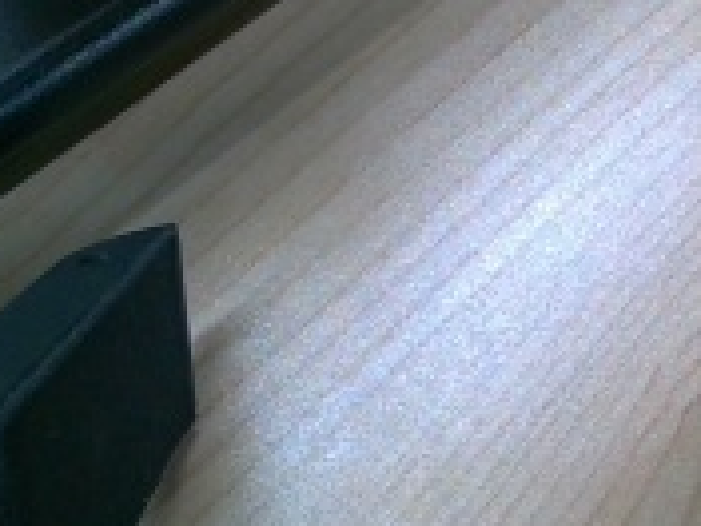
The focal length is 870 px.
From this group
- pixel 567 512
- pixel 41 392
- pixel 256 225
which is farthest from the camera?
pixel 256 225

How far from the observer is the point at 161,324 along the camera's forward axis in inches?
3.35

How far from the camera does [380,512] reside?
0.098 metres

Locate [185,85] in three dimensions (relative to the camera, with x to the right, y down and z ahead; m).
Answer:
(-0.023, -0.026, 0.127)

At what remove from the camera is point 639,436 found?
0.319 ft

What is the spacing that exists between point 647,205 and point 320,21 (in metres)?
0.055

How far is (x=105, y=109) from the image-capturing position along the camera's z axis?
124 mm

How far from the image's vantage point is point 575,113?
0.383 feet

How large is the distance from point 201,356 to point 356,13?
56mm

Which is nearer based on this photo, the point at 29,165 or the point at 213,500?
the point at 213,500

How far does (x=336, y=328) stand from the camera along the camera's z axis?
108mm

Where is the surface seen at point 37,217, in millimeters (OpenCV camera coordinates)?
(-41, -6, 120)

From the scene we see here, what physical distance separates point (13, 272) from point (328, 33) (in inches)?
2.12

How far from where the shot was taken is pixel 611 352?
102 millimetres

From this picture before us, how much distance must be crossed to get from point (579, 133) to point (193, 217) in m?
0.053

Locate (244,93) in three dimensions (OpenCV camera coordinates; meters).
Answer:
(-0.015, -0.024, 0.125)

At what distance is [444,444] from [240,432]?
0.078 feet

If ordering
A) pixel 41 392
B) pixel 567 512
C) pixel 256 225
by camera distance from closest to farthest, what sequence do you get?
pixel 41 392 < pixel 567 512 < pixel 256 225

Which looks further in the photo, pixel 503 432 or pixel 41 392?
pixel 503 432

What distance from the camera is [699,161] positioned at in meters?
0.111

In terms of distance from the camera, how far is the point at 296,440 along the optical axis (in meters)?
0.103

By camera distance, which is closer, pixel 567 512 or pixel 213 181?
pixel 567 512
